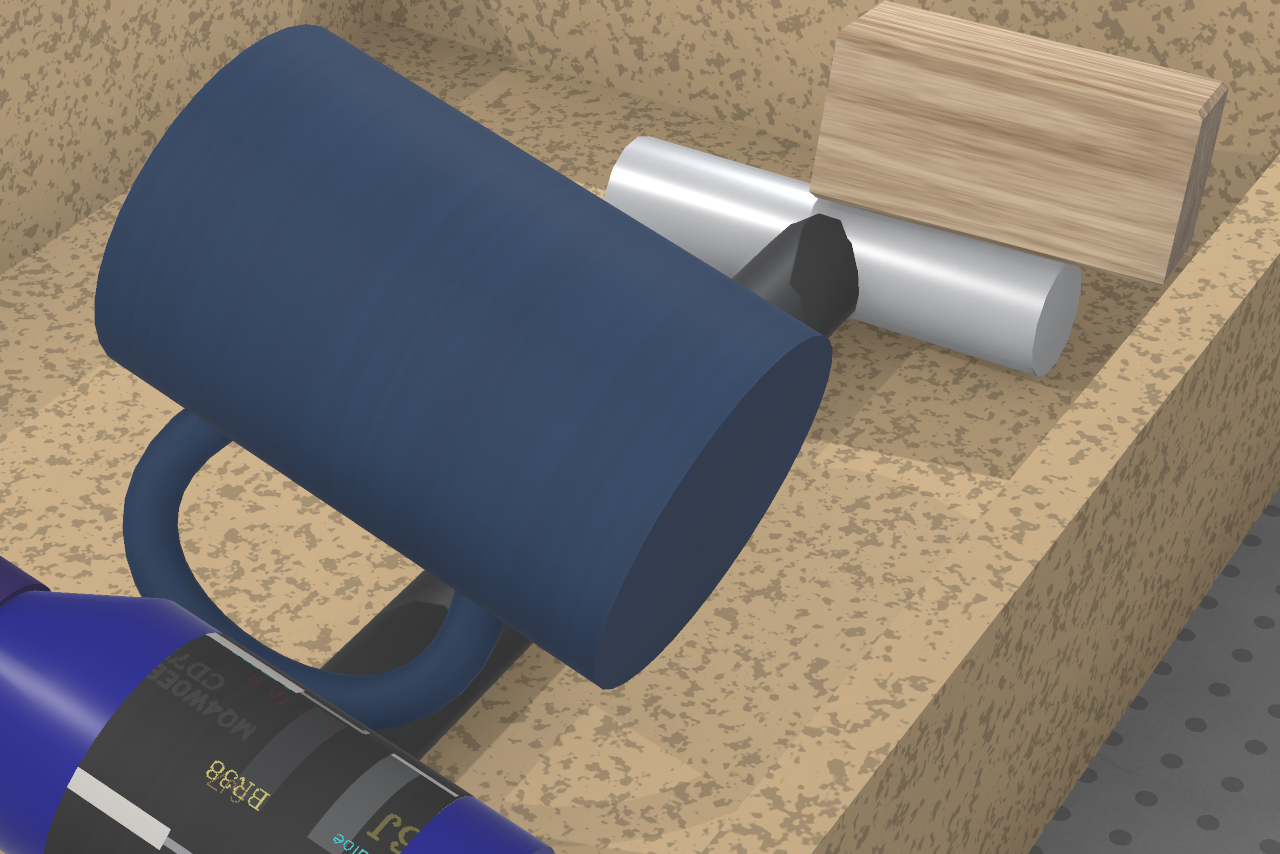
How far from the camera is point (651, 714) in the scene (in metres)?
0.52

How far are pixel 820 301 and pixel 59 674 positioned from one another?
23.0 centimetres

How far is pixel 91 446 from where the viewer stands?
0.59 metres

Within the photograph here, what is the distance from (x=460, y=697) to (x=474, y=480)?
0.07m

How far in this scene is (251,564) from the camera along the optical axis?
21.96 inches

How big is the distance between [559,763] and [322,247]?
0.377 feet

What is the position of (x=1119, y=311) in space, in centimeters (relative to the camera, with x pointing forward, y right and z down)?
(63.8, 11.2, -2.7)

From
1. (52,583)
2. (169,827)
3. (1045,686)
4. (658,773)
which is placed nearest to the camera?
(169,827)

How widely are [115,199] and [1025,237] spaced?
0.23 meters

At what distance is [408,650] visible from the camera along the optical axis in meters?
0.50

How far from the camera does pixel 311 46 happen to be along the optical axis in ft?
1.56

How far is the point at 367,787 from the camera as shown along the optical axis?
1.385 feet

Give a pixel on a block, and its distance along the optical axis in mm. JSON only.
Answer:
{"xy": [1017, 140], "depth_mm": 598}

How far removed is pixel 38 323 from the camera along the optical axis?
2.067 ft

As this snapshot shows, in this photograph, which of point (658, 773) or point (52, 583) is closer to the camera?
point (658, 773)

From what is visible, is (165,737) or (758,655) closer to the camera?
(165,737)

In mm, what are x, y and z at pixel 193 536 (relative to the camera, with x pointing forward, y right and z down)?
(565, -92, 23)

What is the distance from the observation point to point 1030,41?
61.6 centimetres
